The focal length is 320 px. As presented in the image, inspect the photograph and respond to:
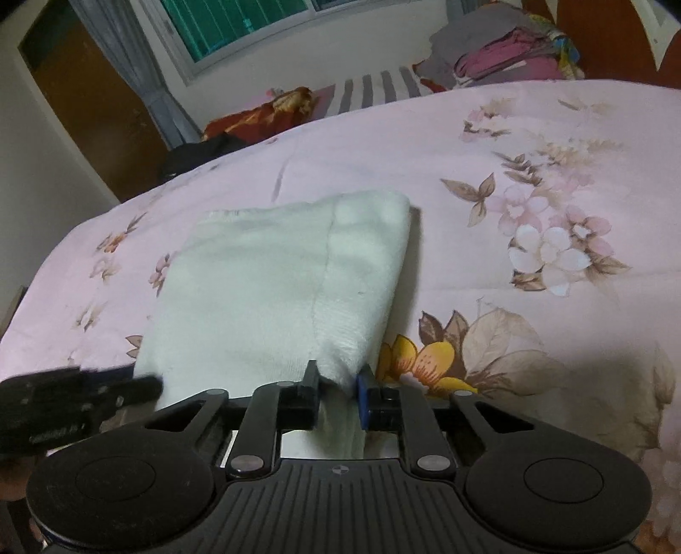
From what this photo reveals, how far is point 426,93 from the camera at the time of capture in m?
1.014

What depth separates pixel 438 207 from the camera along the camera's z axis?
23.2cm

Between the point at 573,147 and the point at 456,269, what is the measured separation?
0.196m

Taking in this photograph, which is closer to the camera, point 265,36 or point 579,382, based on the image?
point 579,382

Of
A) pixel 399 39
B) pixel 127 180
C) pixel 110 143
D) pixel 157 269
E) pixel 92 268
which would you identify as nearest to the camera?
pixel 157 269

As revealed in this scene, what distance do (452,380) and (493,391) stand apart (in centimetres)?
2.3

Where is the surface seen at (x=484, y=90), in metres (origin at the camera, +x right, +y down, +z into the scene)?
(0.192, -0.271, 0.327)

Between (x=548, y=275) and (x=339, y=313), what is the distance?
0.433ft

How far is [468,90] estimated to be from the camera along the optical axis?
0.336 m

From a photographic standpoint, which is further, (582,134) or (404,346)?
(582,134)

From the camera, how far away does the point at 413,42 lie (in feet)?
4.151

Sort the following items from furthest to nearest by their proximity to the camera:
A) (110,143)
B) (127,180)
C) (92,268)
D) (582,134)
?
1. (127,180)
2. (110,143)
3. (92,268)
4. (582,134)

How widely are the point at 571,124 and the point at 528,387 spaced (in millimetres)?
299

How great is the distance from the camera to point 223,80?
1482 mm

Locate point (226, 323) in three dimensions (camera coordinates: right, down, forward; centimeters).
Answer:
(-6.7, 1.7, 17.9)

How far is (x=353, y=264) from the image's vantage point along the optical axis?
17.1 centimetres

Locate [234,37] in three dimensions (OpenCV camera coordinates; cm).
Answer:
(-60.6, -147.3, 130.0)

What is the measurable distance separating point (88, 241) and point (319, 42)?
5.071 ft

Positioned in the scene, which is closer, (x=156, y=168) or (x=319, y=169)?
(x=319, y=169)

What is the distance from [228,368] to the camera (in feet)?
0.533

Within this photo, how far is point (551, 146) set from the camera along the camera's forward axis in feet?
0.755

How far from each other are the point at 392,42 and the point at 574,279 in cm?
175.2

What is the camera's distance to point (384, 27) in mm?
1221
